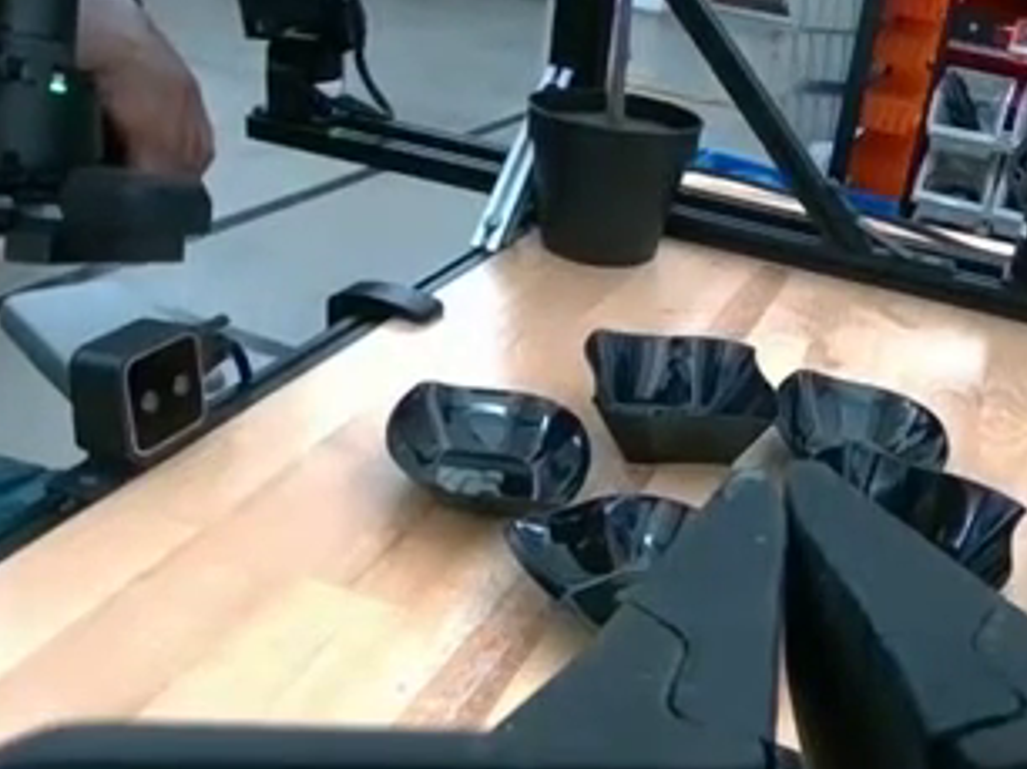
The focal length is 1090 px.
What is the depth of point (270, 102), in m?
0.93
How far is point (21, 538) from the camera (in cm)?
39.3
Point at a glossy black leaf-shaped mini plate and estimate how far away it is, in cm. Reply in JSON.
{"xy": [491, 448], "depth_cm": 46.4}
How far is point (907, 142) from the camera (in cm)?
304.1
